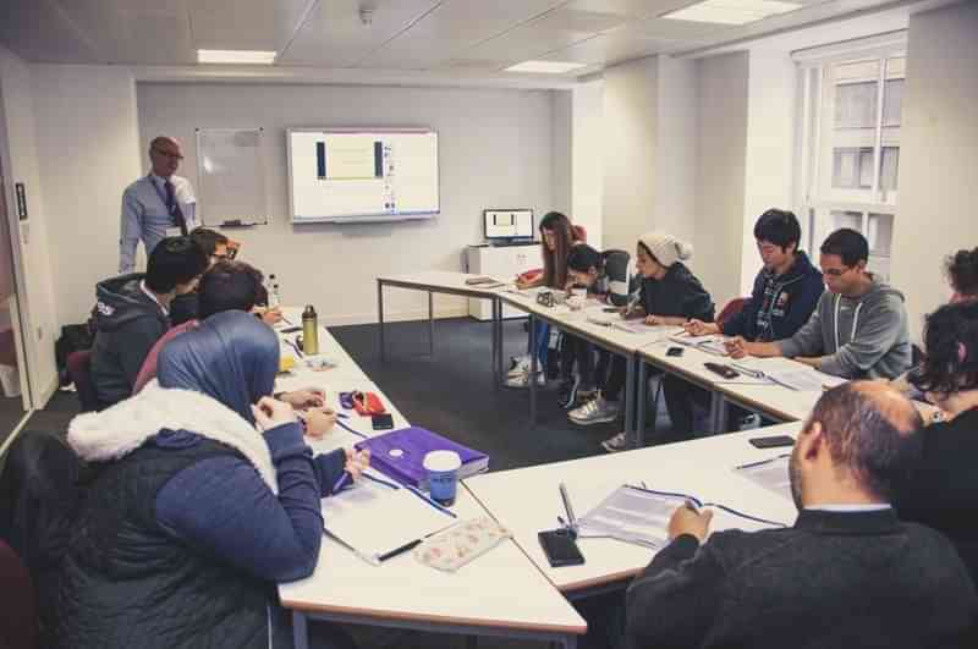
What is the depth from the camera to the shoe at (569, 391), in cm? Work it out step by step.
Edge pixels: (570, 379), (567, 410)
Physical span parallel to the image plane ≈ 21.2 cm
Span in pixels = √((570 − 567)² + (410 − 379)²) = 31 px
Focal length ≈ 770 px
Depth = focal length × physical span ÷ span in pixels = 770 × 21.2 ÷ 31 = 526.6 cm
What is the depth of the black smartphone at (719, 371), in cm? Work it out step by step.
Edge pixels: (706, 362), (737, 377)
Physical span parallel to the image plane ≈ 14.4 cm
Span in pixels = √((737 − 706)² + (377 − 362)²) = 34 px
Depth = focal length × physical span ÷ span in pixels = 770 × 14.4 ÷ 34 = 326.1 cm
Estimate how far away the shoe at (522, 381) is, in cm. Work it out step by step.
Edge pixels: (504, 382), (545, 379)
Physical span parallel to the image plane ≈ 30.8 cm
Span in pixels = √((545 − 504)² + (382 − 379)²) = 41 px
Depth = focal length × physical span ÷ span in pixels = 770 × 30.8 ÷ 41 = 578.4 cm
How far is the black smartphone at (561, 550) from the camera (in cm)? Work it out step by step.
Edge pixels: (537, 533), (584, 562)
Physical span parallel to the image plane ≈ 12.6 cm
Span in pixels = √((584 − 537)² + (562 − 533)²) = 55 px
Depth = focal length × physical span ÷ span in pixels = 770 × 12.6 ÷ 55 = 176.4 cm
